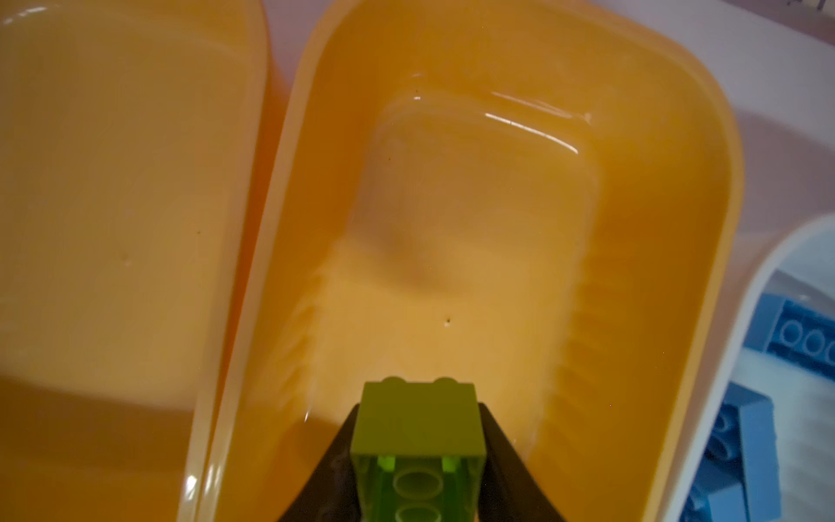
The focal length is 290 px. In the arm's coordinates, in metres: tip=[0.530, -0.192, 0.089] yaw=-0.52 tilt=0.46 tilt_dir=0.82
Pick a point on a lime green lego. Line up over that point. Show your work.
Lime green lego: at (417, 419)
Where the gripper would land: (418, 425)
Offset right in the image ≈ -0.003 m
Offset up in the image ≈ 0.013 m
Image right, in the arm's axes = (cos(yaw), sin(yaw)) = (cos(-0.52), sin(-0.52)) = (0.868, -0.497)
Image up, in the arm's axes = (-sin(yaw), cos(yaw)) = (0.497, 0.868)
Move = offset right × image right + offset up × image up = -0.003 × (0.868, -0.497) + 0.013 × (0.497, 0.868) = (0.004, 0.013) m
Target = tip + move = (0.530, -0.192) + (0.004, 0.013) = (0.534, -0.179) m
Length of the move = √(0.004² + 0.013²) = 0.014 m
Lined up already (within 0.02 m)? 0.014 < 0.02, so yes
